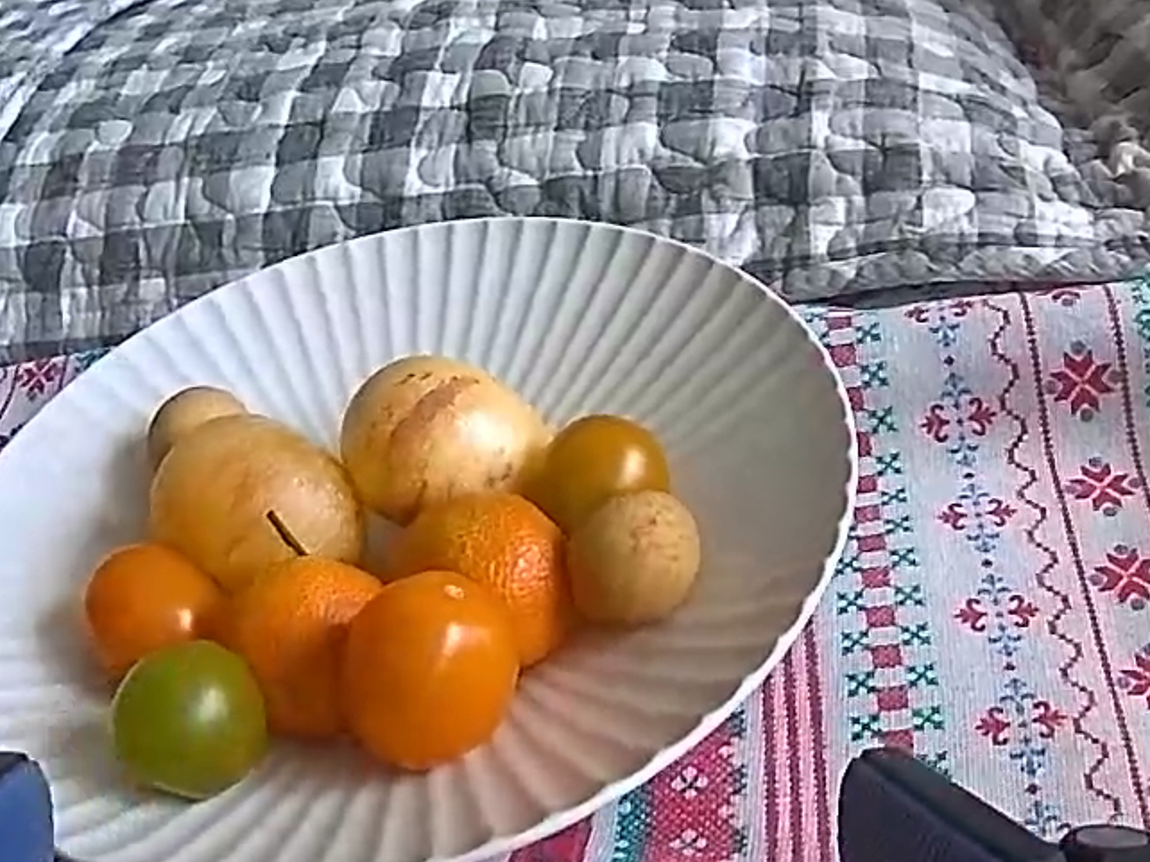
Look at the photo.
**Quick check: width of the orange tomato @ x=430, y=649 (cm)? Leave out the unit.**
3.1

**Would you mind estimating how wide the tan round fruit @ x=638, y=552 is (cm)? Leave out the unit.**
2.5

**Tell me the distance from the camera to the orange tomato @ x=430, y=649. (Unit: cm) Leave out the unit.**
23.4

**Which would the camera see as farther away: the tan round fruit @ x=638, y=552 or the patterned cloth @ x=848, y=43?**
patterned cloth

